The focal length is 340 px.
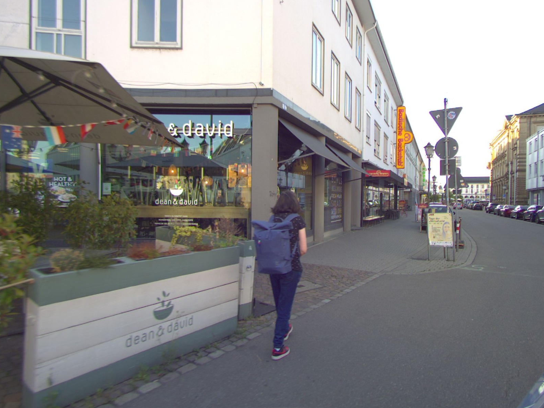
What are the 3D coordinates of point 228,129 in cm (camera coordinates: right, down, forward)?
(-112, -187, 894)

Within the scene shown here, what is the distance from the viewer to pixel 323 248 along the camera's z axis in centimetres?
1060

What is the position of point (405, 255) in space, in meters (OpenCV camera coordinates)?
(3.81, 1.42, 9.52)

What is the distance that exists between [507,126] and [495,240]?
7194 centimetres

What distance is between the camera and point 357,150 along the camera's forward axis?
17.5 m

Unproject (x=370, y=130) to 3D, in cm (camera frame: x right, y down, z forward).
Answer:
(616, -445, 2089)

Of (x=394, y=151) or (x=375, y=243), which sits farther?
(x=394, y=151)

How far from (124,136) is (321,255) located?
215 inches

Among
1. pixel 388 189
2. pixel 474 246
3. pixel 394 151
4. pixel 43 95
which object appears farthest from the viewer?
pixel 394 151

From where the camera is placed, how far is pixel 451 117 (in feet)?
30.4

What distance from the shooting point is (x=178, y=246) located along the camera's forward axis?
5.25m

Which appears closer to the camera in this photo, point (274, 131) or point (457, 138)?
point (457, 138)

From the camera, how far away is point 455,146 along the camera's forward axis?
8.88m

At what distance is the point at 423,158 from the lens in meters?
76.3

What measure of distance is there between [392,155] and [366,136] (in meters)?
12.4

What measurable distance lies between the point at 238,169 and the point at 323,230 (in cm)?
393

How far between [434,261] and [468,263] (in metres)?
0.77

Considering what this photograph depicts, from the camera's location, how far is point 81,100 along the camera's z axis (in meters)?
5.72

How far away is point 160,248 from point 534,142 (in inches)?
2510

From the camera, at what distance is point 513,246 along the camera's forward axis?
37.3ft

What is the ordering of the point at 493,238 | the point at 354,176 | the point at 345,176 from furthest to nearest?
the point at 354,176 > the point at 345,176 > the point at 493,238

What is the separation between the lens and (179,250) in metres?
5.21

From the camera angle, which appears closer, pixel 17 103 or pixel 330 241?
pixel 17 103
